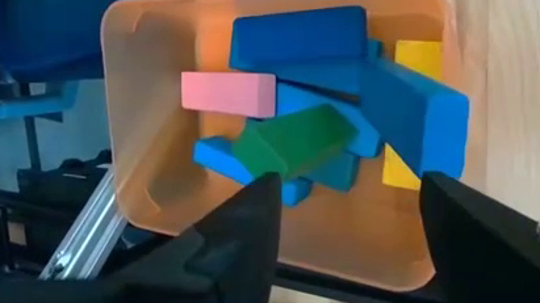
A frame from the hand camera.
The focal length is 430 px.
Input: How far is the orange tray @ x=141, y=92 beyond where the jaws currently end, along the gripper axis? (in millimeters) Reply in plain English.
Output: The approach depth from the fingertips to the orange tray @ x=141, y=92 is about 144 millimetres.
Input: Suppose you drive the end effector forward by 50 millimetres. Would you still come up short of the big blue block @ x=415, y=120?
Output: no
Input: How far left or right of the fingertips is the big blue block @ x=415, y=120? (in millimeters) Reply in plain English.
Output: Measured left/right from the fingertips, the big blue block @ x=415, y=120 sits 22 millimetres to the right.
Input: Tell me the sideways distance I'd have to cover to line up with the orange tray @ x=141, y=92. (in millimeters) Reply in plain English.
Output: Taken left-right from the claw, the orange tray @ x=141, y=92 is located 114 millimetres to the left.
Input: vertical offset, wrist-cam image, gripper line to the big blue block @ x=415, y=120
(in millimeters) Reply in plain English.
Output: The up/down move of the end effector in its own frame that lines it up with the big blue block @ x=415, y=120 is 6 millimetres up.
